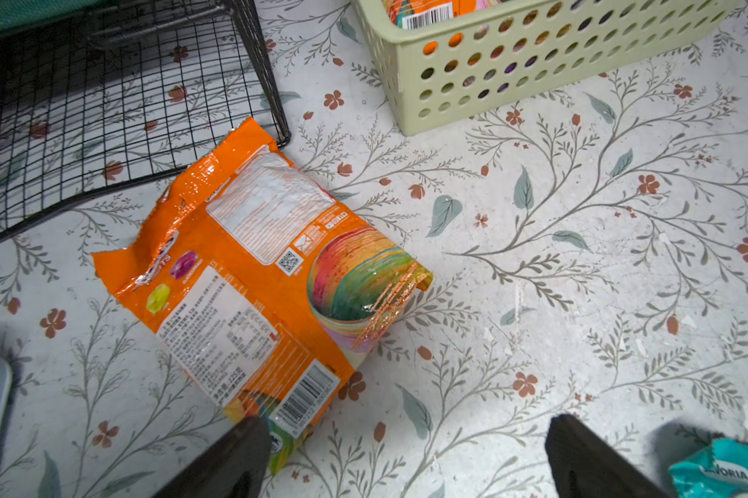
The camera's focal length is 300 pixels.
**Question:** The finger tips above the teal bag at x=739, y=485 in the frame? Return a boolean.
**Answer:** True.

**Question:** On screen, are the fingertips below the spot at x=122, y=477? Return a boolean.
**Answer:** False.

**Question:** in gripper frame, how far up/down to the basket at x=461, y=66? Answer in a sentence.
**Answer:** For the arm to point straight at the basket at x=461, y=66, its up/down shift in the gripper's frame is 11 centimetres up.

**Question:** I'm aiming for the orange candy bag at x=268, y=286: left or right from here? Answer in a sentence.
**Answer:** Aligning the TCP with the orange candy bag at x=268, y=286 requires a shift to the left.

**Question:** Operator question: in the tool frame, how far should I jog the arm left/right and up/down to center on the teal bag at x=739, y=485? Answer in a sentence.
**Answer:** The sideways and vertical offset from the gripper's axis to the teal bag at x=739, y=485 is 17 centimetres to the right and 7 centimetres down.

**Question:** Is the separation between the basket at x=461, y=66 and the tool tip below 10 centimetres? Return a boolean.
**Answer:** false

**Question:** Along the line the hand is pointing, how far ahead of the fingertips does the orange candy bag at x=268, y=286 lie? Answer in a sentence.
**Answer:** Only counting the approach direction, the orange candy bag at x=268, y=286 is forward of the fingertip plane by 8 centimetres.

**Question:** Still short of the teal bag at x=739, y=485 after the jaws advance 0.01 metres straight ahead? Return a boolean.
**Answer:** true

